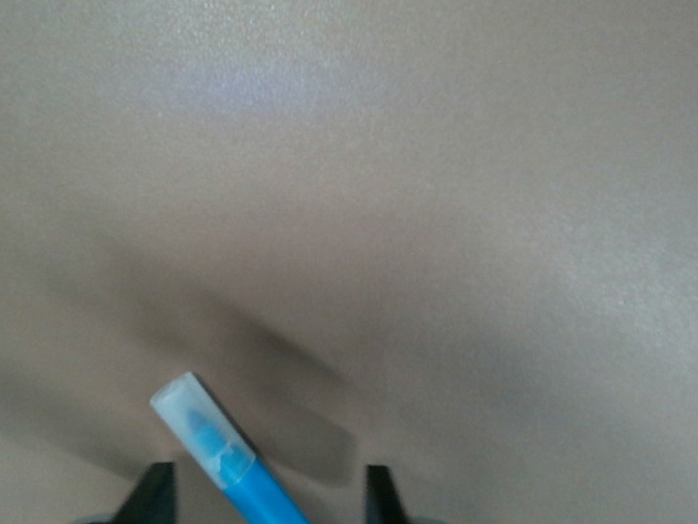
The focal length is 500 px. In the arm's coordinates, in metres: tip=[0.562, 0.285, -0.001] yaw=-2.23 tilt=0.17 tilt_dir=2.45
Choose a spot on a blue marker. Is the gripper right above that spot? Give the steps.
Blue marker: at (259, 501)
Where the gripper would land: (273, 489)
Gap right in the image ≈ -0.005 m
Gap up in the image ≈ 0.000 m
Image right, in the arm's axes = (cos(yaw), sin(yaw)) = (cos(-2.23), sin(-2.23)) = (-0.612, -0.790)
Image up, in the arm's axes = (-sin(yaw), cos(yaw)) = (0.790, -0.612)
Move = gap right × image right + gap up × image up = -0.005 × (-0.612, -0.790) + 0.000 × (0.790, -0.612) = (0.003, 0.004) m
Target = tip + move = (0.562, 0.285) + (0.003, 0.004) = (0.565, 0.289) m
Distance to move = √(0.003² + 0.004²) = 0.005 m
Lined up (within 0.02 m)? 0.005 < 0.02, so yes
